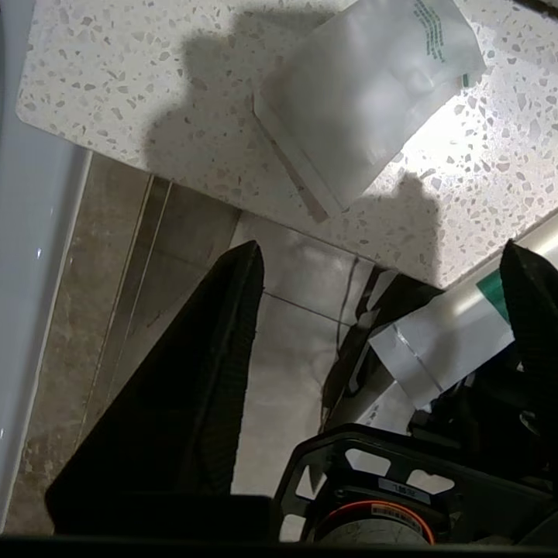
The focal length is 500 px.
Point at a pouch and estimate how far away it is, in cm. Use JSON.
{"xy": [365, 101], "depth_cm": 21.3}
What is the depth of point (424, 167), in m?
0.223
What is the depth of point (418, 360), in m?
0.240
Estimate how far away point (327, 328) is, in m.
1.223
